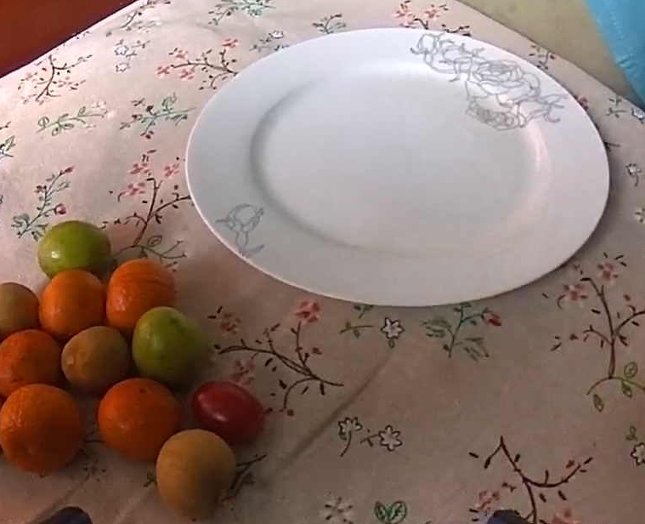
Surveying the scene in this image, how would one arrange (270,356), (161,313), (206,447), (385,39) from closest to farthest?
(206,447)
(161,313)
(270,356)
(385,39)

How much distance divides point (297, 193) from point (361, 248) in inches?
1.83

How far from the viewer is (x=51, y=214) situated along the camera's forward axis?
0.997 ft

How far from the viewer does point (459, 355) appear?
0.240 meters

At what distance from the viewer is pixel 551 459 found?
0.211 metres

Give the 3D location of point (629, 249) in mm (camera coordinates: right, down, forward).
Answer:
(141, -10, 268)

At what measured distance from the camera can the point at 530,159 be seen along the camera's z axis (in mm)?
299

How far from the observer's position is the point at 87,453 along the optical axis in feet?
0.712

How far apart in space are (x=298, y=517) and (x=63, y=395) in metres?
0.094

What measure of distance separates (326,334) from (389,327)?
0.025 meters

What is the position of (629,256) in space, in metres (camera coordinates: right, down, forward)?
(0.139, -0.007, 0.265)

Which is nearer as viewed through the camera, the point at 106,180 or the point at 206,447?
the point at 206,447

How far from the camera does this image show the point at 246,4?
0.424m

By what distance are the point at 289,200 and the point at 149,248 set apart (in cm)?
6.8

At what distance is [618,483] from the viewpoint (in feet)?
0.664

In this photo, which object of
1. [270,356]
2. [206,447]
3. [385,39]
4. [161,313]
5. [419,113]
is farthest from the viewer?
[385,39]

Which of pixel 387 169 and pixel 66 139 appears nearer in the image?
pixel 387 169

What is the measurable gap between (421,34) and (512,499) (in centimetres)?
26.9

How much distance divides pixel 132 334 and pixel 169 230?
0.072 meters

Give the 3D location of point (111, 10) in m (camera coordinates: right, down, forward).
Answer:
(-0.155, -0.196, 0.438)

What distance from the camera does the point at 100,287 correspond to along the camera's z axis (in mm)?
245

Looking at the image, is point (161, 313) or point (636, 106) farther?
point (636, 106)

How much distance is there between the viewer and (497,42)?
0.365 m
